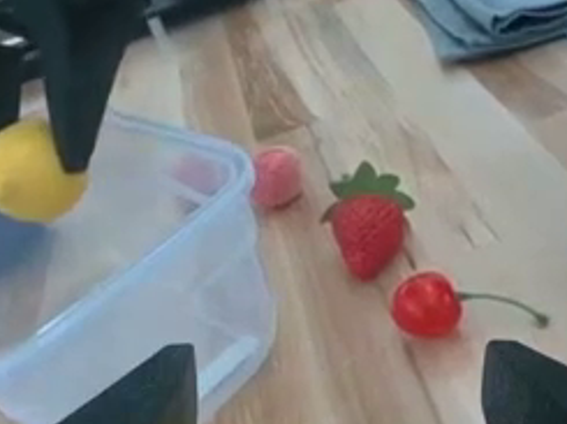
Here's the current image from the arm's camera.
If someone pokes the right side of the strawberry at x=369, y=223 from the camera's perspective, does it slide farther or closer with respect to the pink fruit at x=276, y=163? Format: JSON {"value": "closer"}
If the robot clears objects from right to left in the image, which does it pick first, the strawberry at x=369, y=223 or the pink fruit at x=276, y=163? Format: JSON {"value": "the strawberry"}
